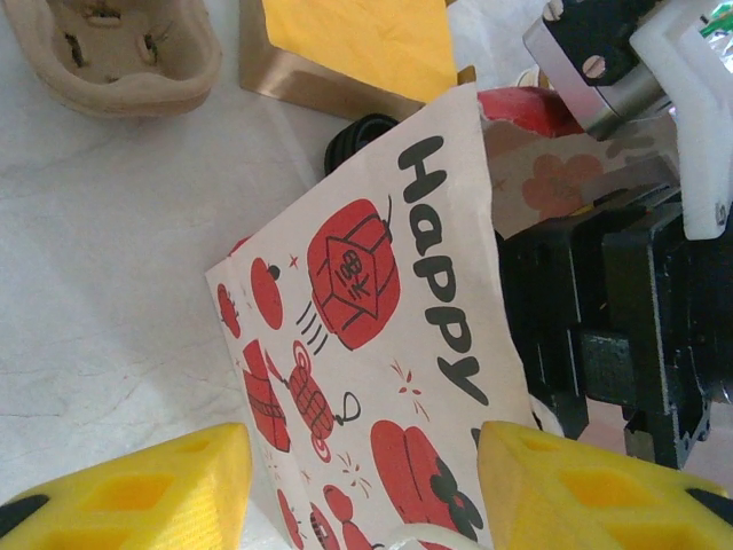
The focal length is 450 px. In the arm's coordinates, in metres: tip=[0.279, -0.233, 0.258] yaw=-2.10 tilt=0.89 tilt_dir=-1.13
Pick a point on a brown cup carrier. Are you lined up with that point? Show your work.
Brown cup carrier: pixel (120, 57)
Going straight down, the gripper lands at: (146, 408)
Offset right in the picture ≈ -0.042 m
Offset up in the picture ≈ 0.222 m
Picture right, in the arm's axes = (cos(yaw), sin(yaw)) = (cos(-2.10), sin(-2.10)) = (-0.505, -0.863)
Picture up, in the arm's axes = (-sin(yaw), cos(yaw)) = (0.863, -0.505)
Move = offset right × picture right + offset up × picture up = -0.042 × (-0.505, -0.863) + 0.222 × (0.863, -0.505) = (0.213, -0.076) m
New position = tip + move = (0.279, -0.233) + (0.213, -0.076) = (0.492, -0.309) m
Distance to move = √(0.213² + (-0.076)²) = 0.226 m
Lined up (within 0.02 m)? 0.226 ≥ 0.02, so no
